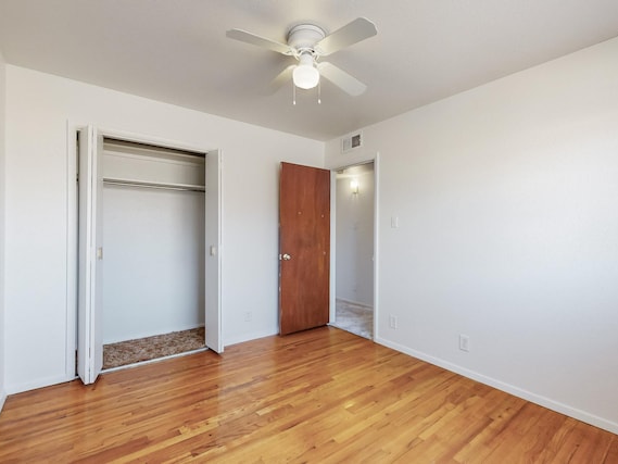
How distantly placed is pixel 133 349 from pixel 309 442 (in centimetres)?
228

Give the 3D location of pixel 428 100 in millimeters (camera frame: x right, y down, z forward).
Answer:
(1109, -1228, 3014)

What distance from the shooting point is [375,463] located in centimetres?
173

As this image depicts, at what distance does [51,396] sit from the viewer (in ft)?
7.52

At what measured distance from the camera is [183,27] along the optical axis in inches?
74.7

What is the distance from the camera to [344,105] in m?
3.10

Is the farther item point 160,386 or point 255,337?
point 255,337

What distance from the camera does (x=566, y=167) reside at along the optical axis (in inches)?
90.7

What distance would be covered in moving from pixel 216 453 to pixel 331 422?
746 mm

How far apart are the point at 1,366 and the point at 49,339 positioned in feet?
1.02

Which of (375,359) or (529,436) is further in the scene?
(375,359)

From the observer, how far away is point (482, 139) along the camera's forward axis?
2738mm

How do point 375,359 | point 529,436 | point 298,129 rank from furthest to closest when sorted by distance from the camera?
1. point 298,129
2. point 375,359
3. point 529,436

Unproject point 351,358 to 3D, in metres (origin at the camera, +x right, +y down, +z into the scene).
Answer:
(0.41, 1.25, 3.15)

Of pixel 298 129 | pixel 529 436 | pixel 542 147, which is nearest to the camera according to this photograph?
pixel 529 436

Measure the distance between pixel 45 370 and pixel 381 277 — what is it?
10.4 ft

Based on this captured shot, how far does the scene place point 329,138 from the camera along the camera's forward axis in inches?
165

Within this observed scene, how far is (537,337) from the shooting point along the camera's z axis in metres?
2.43

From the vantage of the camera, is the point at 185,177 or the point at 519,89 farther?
the point at 185,177

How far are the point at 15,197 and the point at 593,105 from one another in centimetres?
416

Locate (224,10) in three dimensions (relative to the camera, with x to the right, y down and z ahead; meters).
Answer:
(-0.48, -1.24, 1.75)

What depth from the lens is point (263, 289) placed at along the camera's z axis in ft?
12.4

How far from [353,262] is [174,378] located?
358 cm
